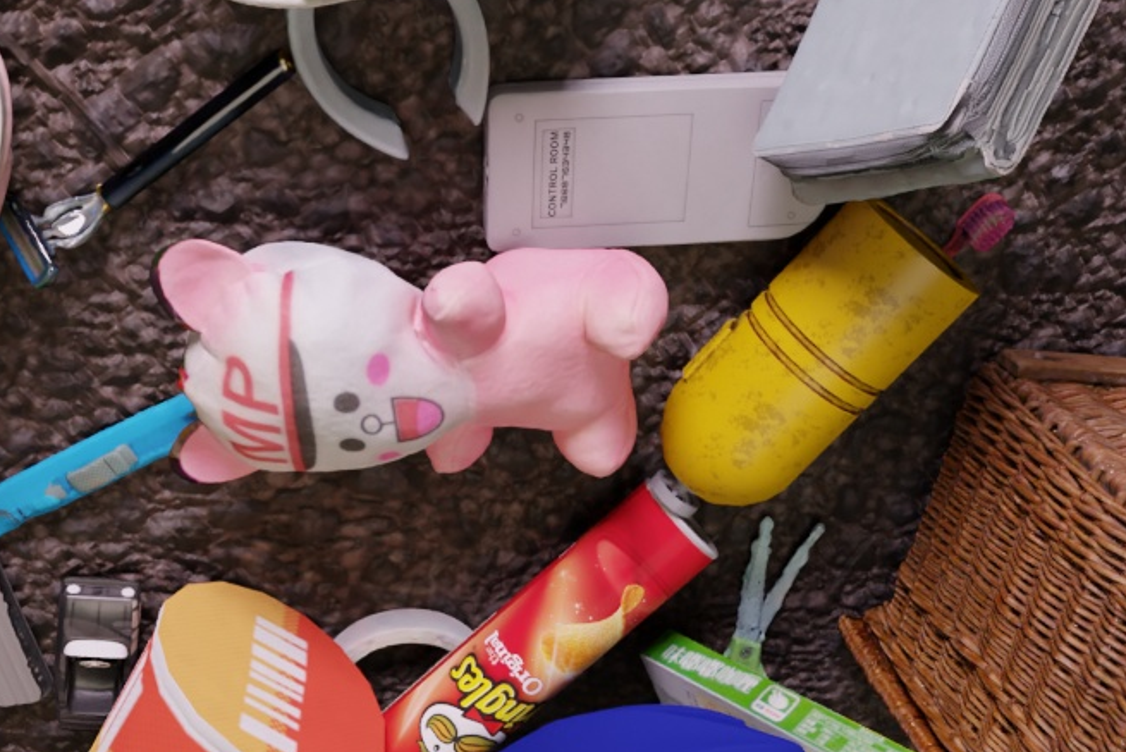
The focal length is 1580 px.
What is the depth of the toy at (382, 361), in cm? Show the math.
Opposite edges: (163, 300), (669, 300)
Actual span parallel to the image plane: about 21.8 cm
Apparent span = 669 - 163 = 506 px
Depth = focal length * actual span / apparent span = 1580 * 21.8 / 506 = 68.1 cm
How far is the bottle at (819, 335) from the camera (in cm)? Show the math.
Opposite edges: (923, 235), (678, 482)
Actual span parallel to the image plane: about 15.8 cm
Apparent span = sqrt((923 - 678)^2 + (482 - 235)^2) = 348 px
Depth = focal length * actual span / apparent span = 1580 * 15.8 / 348 = 71.7 cm
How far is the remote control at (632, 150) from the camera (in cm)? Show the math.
Opposite edges: (484, 222), (823, 207)
Actual span parallel to the image plane: about 14.6 cm
Apparent span = sqrt((823 - 484)^2 + (222 - 207)^2) = 339 px
Depth = focal length * actual span / apparent span = 1580 * 14.6 / 339 = 68.0 cm
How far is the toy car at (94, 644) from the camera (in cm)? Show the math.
Opposite edges: (100, 577), (94, 731)
Actual span parallel to the image plane: about 7.6 cm
Apparent span = sqrt((100 - 94)^2 + (731 - 577)^2) = 154 px
Depth = focal length * actual span / apparent span = 1580 * 7.6 / 154 = 78.0 cm
